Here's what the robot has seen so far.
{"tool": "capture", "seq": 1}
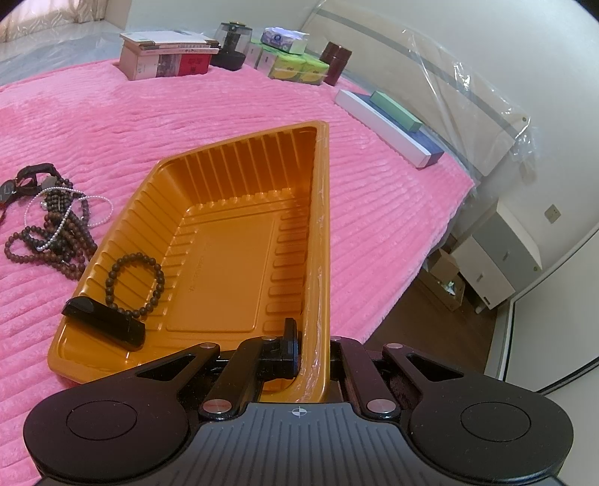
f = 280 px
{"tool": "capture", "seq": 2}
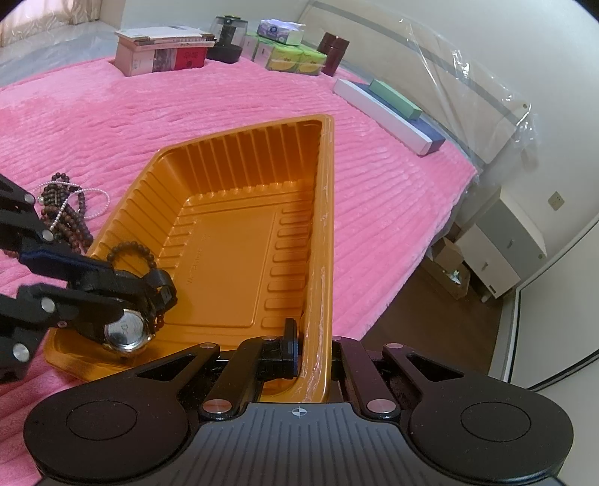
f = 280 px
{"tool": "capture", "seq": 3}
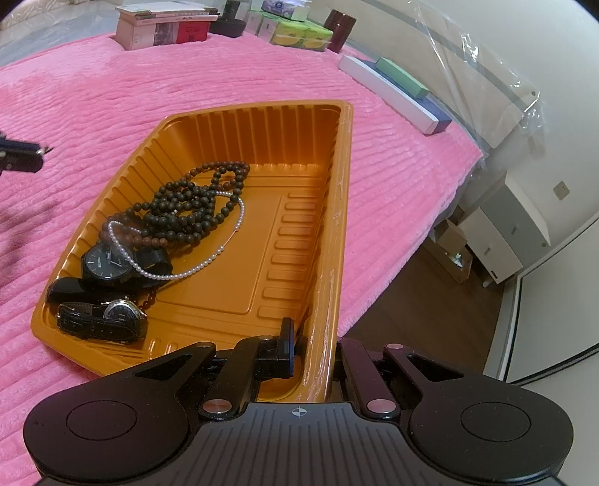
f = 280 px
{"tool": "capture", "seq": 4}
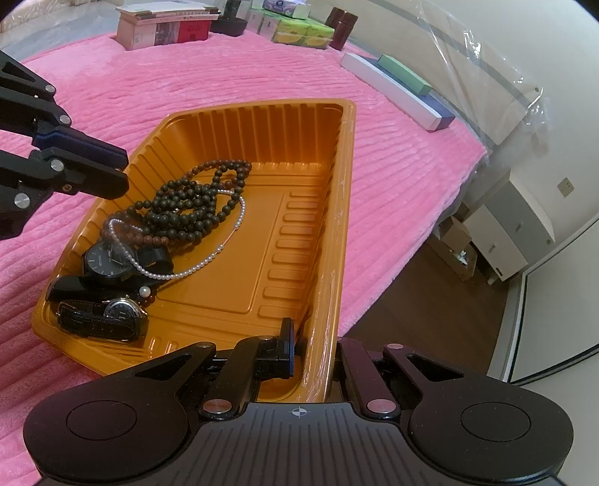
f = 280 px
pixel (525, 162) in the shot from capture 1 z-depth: 42 inches.
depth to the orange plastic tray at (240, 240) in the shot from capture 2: 10 inches.
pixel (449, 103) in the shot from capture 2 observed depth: 46 inches.
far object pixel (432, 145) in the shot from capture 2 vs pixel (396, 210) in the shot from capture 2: Pixel (432, 145) in the shot from capture 2.
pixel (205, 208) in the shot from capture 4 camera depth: 9 inches.
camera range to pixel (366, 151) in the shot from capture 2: 22 inches.
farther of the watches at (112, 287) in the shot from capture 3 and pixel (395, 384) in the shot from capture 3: The watches at (112, 287) in the shot from capture 3.
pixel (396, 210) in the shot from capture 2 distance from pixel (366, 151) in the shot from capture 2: 7 inches.
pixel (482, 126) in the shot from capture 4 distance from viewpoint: 43 inches.
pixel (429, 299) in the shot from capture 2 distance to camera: 46 inches.
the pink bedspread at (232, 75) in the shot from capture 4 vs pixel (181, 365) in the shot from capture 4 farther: The pink bedspread at (232, 75) in the shot from capture 4.
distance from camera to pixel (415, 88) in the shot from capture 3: 27 inches.
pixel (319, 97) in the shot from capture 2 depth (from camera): 27 inches.
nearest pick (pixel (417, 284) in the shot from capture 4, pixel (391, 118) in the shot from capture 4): Pixel (391, 118) in the shot from capture 4.
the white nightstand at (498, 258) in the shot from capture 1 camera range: 44 inches.
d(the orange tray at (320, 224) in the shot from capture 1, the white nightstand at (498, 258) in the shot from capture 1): 54 inches.
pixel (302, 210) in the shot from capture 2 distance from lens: 10 inches.
